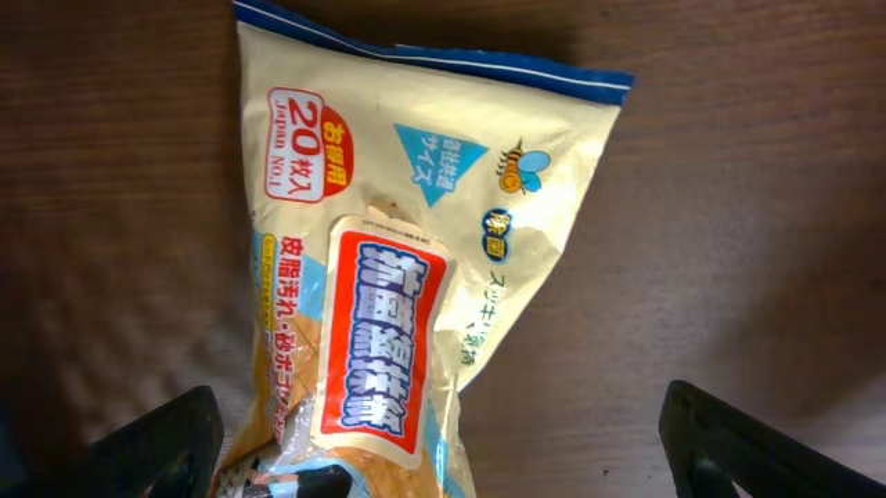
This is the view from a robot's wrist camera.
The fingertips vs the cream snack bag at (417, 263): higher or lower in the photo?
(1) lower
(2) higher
1
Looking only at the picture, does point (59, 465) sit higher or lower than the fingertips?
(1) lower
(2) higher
1
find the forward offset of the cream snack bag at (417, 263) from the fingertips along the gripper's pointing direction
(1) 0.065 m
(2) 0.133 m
1
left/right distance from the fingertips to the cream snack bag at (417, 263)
left by 0.008 m
